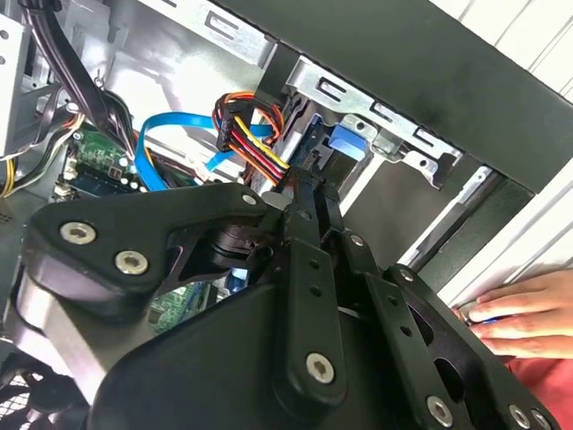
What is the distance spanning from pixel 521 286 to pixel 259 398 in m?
0.43

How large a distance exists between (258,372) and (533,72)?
14.02 inches

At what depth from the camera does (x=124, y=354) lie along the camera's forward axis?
0.06 m

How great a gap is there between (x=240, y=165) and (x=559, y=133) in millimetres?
244

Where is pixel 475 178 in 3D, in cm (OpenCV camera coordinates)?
(8.7, -1.6, 16.0)

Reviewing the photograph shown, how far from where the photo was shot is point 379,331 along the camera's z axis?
0.272ft

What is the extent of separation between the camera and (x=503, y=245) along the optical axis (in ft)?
1.27

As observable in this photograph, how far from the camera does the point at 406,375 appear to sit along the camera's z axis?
69 millimetres

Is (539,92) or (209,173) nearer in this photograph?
(539,92)

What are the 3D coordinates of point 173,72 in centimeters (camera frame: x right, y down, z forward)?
(-9.3, -11.8, 29.6)

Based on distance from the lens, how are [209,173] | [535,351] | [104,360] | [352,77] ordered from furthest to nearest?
[535,351] → [209,173] → [352,77] → [104,360]

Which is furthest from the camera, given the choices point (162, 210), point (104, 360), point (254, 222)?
point (254, 222)

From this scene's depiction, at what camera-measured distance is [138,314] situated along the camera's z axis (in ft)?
0.23

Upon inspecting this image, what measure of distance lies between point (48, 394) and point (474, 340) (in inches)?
15.41

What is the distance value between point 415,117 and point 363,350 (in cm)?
9.8

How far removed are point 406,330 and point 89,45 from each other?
10.07 inches

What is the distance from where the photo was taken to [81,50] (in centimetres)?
23.2

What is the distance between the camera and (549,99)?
137mm

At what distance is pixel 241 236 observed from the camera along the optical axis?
11.1 centimetres

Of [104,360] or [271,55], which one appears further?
[271,55]

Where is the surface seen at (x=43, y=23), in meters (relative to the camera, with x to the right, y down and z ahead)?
(-0.109, -0.086, 0.159)

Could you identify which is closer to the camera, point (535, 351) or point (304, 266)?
point (304, 266)

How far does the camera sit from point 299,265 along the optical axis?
0.289ft
